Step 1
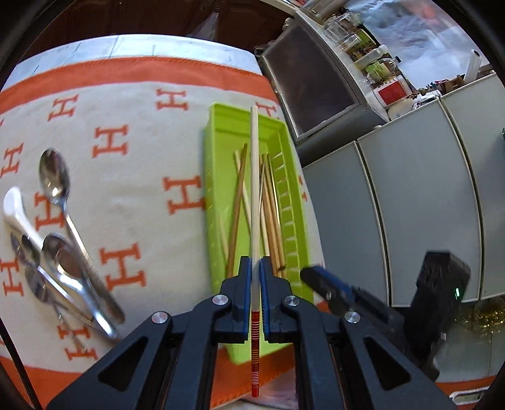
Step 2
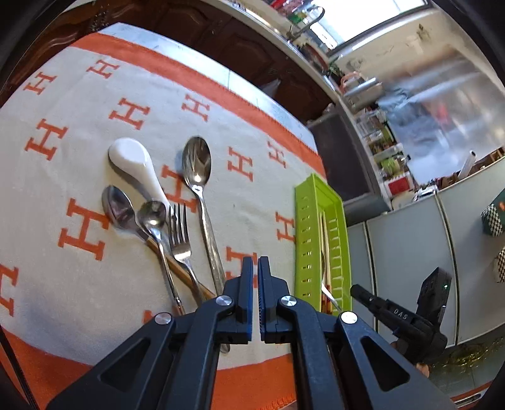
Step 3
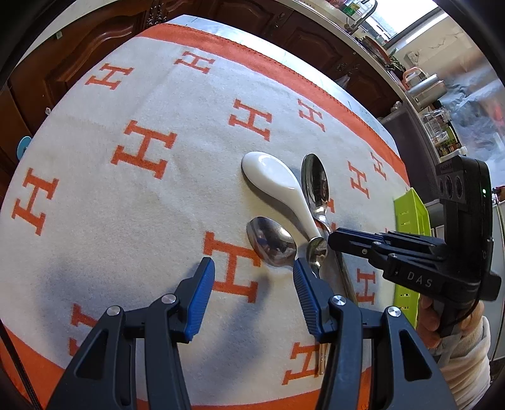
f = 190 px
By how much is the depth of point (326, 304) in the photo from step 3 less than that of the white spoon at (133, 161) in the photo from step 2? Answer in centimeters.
8.0 cm.
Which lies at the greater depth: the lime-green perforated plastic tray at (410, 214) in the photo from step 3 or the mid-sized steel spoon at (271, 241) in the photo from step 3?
The lime-green perforated plastic tray.
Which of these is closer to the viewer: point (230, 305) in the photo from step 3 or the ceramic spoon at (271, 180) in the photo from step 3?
Point (230, 305) in the photo from step 3.
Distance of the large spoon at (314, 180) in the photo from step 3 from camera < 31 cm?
Yes.
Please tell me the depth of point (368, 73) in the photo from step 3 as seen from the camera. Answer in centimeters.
About 63.0 cm.
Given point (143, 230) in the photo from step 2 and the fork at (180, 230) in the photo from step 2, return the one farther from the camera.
The fork at (180, 230) in the photo from step 2.
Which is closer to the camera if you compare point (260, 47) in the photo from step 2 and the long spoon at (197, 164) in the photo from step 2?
The long spoon at (197, 164) in the photo from step 2.
